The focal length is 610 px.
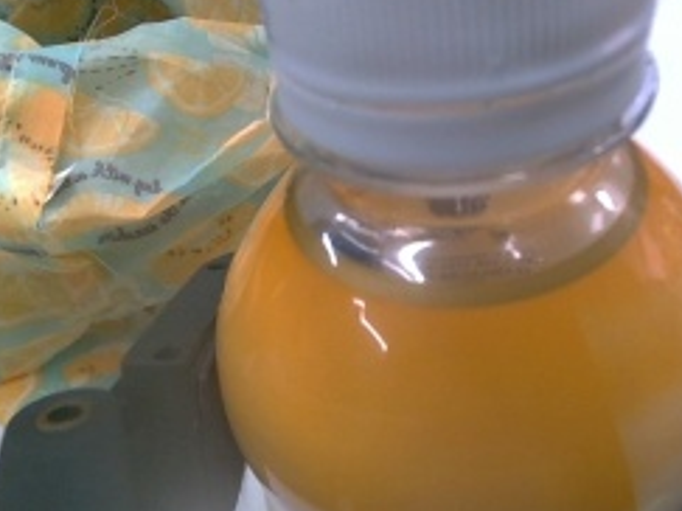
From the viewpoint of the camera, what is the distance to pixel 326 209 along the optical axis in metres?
0.07

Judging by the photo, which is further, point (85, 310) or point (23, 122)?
point (85, 310)

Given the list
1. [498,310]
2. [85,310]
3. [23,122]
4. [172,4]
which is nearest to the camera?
[498,310]

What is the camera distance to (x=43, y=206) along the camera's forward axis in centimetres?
17.6

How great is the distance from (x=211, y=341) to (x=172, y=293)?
0.16m

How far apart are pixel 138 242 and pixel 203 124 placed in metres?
0.05

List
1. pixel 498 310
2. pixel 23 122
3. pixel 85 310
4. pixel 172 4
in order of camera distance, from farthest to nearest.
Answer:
pixel 172 4 > pixel 85 310 > pixel 23 122 > pixel 498 310

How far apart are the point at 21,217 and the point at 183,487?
125 millimetres

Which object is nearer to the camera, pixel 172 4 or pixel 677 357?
pixel 677 357

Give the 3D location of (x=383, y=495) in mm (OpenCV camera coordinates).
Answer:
(4, 24, 60)

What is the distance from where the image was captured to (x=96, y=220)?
17.8 centimetres

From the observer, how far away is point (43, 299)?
21.4cm

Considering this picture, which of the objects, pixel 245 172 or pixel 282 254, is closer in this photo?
pixel 282 254

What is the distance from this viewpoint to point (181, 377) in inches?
2.92

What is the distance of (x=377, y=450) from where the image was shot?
6.0cm

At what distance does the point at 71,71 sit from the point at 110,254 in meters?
0.06

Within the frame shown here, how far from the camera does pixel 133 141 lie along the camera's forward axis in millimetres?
187

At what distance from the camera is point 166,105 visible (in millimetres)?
194

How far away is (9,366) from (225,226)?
98 mm

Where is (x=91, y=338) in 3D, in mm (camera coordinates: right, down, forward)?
(-95, 32, 244)

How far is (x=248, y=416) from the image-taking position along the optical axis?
0.232ft

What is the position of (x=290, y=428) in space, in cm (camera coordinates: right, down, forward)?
(-0.5, 1.8, 6.6)

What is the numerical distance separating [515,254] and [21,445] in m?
0.05
